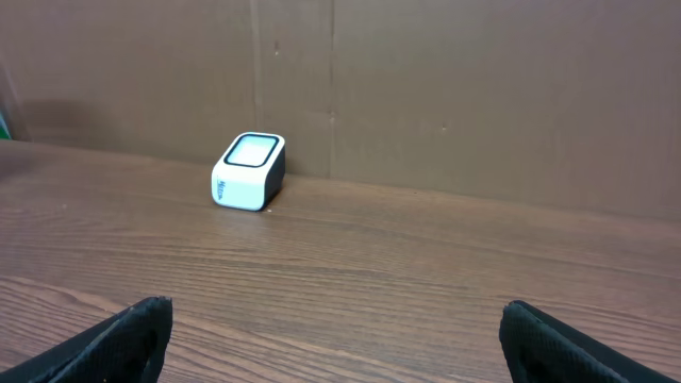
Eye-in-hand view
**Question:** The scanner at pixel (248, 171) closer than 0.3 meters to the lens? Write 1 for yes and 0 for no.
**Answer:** 0

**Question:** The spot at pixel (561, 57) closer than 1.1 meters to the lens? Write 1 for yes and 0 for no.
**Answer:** 1

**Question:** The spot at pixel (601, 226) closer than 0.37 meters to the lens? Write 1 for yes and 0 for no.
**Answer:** 0

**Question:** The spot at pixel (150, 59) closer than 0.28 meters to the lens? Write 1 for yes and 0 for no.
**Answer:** 0

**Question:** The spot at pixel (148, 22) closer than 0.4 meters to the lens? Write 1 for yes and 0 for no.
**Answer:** 0

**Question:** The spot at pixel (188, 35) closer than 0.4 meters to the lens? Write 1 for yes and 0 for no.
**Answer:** 0

